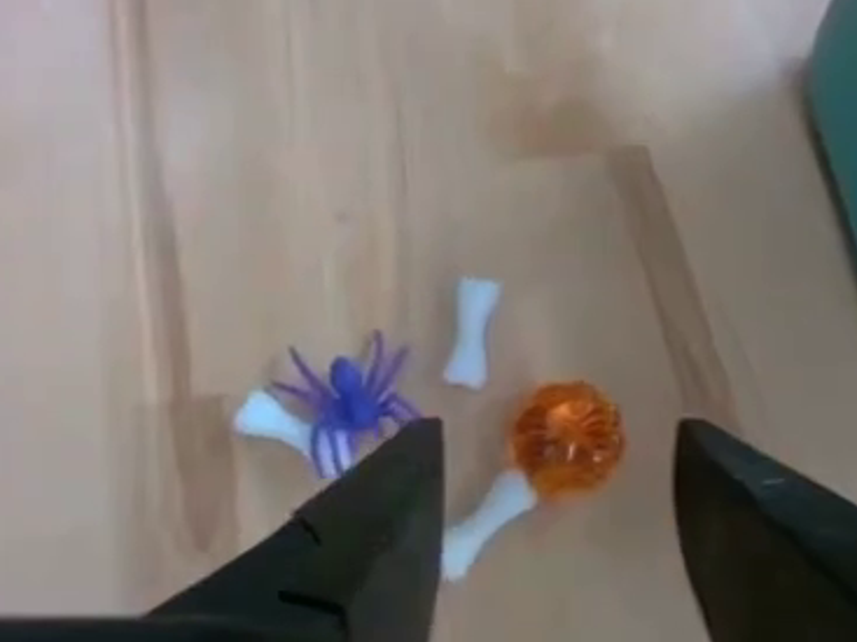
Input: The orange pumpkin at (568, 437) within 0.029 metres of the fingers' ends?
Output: no
